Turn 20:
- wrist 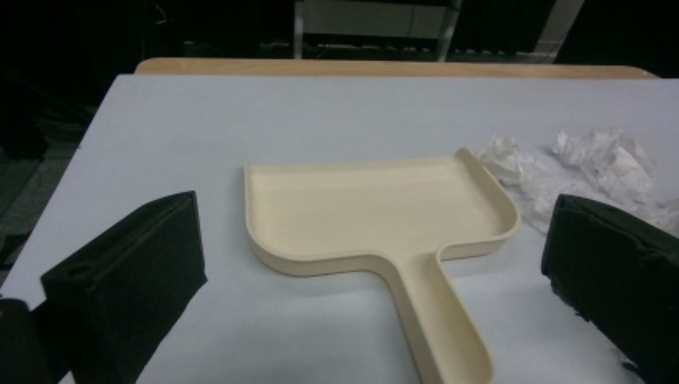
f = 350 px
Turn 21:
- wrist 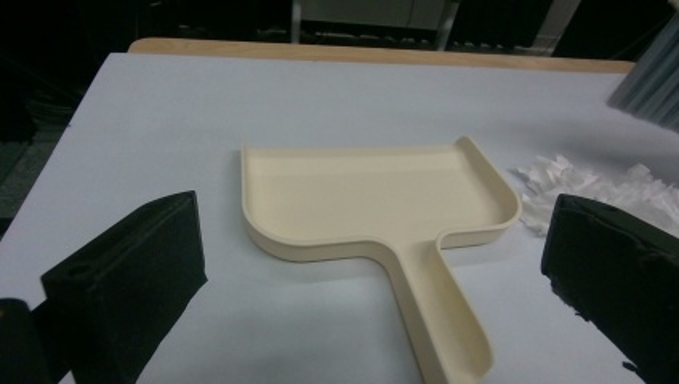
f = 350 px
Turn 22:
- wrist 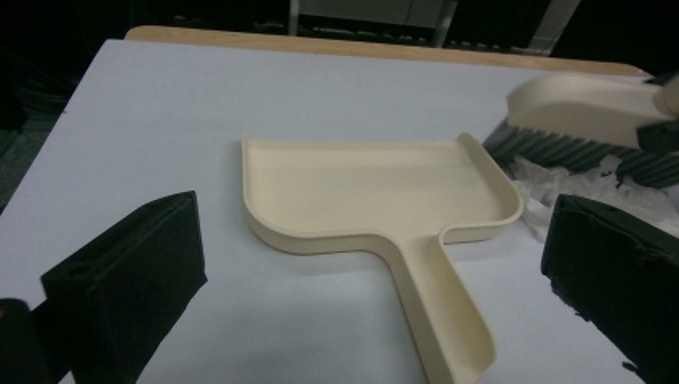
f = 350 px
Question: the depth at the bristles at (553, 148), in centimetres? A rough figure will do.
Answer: 25 centimetres

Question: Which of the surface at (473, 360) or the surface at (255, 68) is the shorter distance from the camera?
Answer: the surface at (473, 360)

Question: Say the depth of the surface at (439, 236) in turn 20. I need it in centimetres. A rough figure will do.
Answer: 22 centimetres

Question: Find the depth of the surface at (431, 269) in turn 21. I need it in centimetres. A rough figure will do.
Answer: 19 centimetres

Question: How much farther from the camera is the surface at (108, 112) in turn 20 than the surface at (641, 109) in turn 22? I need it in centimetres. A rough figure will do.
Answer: 10 centimetres

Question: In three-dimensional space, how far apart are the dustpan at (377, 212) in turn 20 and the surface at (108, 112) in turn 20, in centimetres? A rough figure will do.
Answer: 25 centimetres

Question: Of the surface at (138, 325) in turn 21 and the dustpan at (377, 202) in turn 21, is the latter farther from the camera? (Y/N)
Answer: Y

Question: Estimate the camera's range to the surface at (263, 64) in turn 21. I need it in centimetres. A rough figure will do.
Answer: 36 centimetres

